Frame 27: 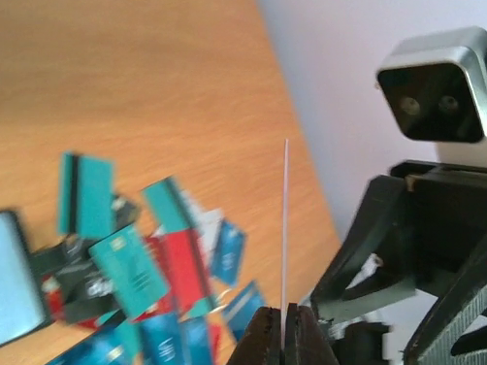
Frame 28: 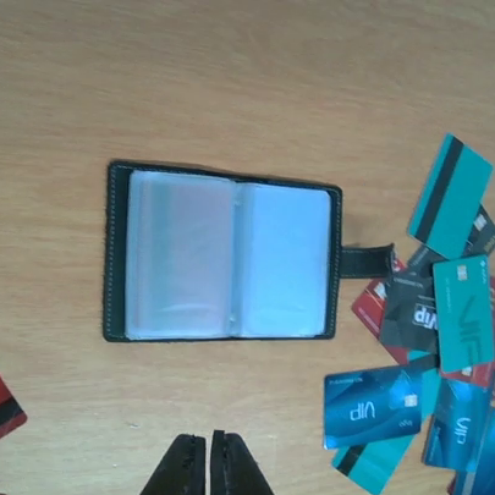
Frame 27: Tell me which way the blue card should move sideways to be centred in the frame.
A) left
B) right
B
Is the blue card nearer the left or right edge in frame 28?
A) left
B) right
B
